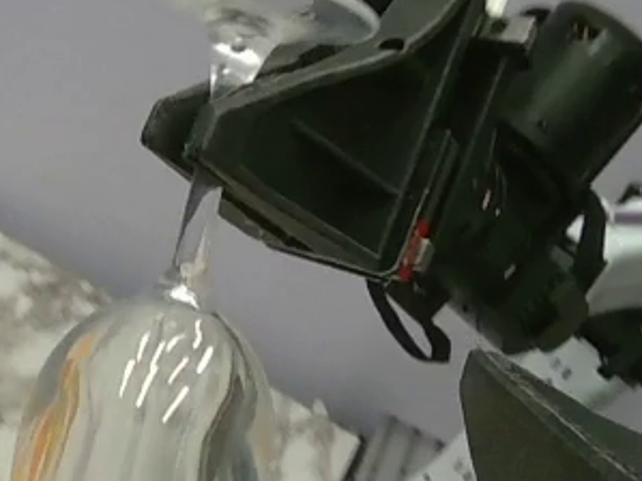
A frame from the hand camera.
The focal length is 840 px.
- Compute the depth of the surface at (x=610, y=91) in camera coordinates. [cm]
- Around 34.3 cm
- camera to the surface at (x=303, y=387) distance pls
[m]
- Around 1.002 m
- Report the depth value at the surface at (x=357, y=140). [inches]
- Around 9.9 in
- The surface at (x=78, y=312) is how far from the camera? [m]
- Around 0.932 m
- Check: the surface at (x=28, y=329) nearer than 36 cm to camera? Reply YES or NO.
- NO
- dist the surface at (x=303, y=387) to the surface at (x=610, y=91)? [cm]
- Around 71.2 cm
